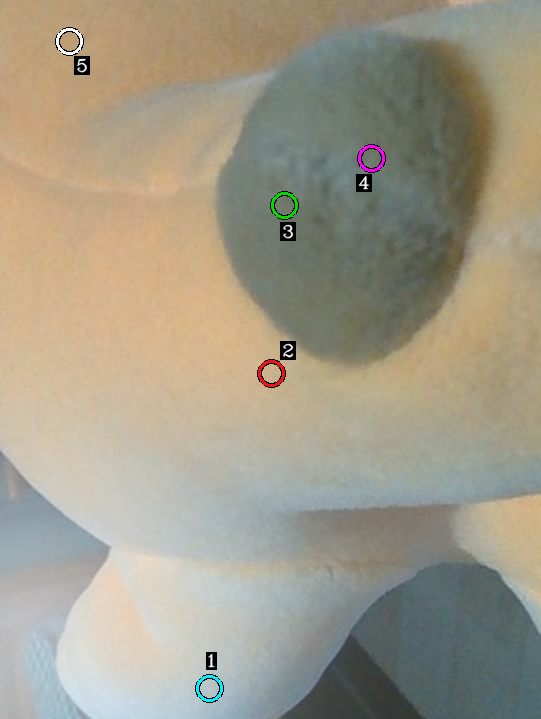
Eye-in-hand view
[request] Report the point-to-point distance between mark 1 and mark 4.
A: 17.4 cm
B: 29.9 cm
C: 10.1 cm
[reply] C: 10.1 cm
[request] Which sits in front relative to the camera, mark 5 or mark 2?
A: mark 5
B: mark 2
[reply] B: mark 2
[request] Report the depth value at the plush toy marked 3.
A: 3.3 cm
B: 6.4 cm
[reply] B: 6.4 cm
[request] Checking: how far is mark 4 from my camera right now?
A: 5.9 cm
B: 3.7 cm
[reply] A: 5.9 cm
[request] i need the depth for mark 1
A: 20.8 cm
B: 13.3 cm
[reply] B: 13.3 cm
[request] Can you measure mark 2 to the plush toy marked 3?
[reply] 1.4 cm
